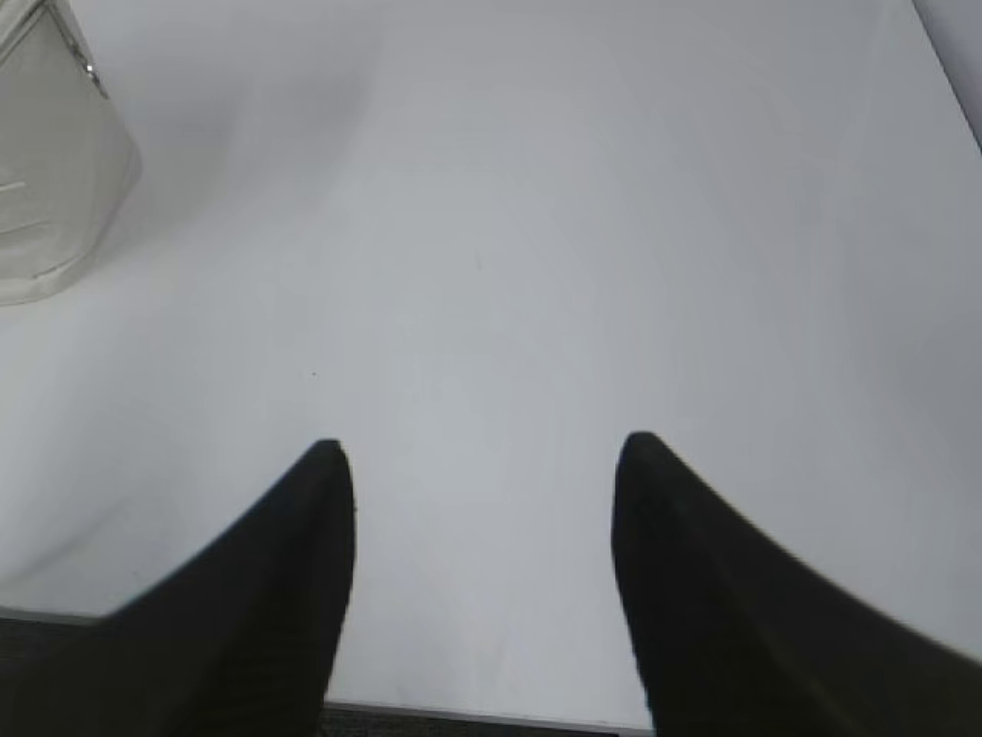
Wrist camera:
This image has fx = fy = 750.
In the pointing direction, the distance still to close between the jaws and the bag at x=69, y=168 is 11 in.
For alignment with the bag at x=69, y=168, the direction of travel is left.
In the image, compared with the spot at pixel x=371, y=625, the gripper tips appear higher.
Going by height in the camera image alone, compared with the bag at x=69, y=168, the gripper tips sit lower.
